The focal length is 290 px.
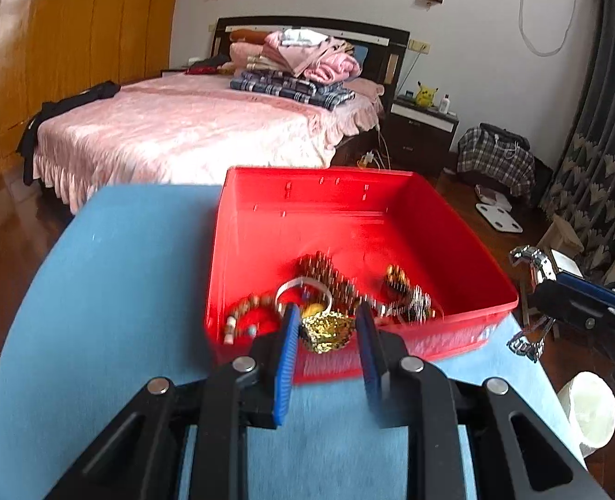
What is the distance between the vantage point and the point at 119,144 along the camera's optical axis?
61.6 centimetres

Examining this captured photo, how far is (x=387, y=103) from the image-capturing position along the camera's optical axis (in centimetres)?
199.2

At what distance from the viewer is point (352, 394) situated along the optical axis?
7.69 inches

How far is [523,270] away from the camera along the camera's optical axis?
1176 millimetres

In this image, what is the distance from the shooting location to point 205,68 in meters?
1.903

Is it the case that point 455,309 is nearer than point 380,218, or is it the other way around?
point 455,309

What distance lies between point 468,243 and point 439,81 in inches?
85.94

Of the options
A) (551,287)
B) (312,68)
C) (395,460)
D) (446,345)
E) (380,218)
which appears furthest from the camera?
(312,68)

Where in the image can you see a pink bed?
(187, 134)

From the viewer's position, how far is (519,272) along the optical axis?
115.9 cm

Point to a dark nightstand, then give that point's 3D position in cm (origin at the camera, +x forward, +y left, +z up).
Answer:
(423, 124), at (169.7, -77.9, 85.3)

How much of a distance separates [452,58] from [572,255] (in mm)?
1665

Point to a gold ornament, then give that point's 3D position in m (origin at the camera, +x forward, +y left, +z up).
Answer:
[326, 334], at (0.122, -0.008, -0.037)

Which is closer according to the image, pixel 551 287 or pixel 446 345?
pixel 551 287

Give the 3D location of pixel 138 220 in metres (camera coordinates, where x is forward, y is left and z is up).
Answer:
(0.324, 0.220, 0.036)

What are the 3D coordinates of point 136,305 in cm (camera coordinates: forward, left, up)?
(22.9, 16.0, -5.2)

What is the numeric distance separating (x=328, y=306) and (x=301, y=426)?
0.106m

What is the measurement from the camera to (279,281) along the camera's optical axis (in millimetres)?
275

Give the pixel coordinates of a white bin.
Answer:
[590,407]

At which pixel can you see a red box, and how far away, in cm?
[372,185], 35.6 cm

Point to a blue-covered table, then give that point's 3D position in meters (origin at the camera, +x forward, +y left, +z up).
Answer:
(117, 287), at (0.240, 0.192, -0.038)

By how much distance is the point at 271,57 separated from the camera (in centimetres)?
115.5

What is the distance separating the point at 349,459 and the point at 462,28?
250.5 centimetres
